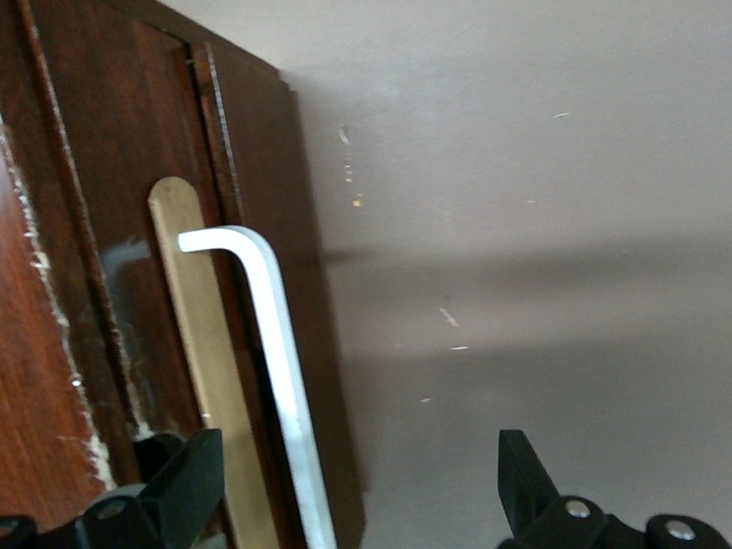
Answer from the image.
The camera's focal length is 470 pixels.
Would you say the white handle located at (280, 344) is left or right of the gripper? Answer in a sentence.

To line up with the white handle located at (280, 344), the gripper must shift left.

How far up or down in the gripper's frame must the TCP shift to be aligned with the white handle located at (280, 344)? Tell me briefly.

Shift 32 mm up.

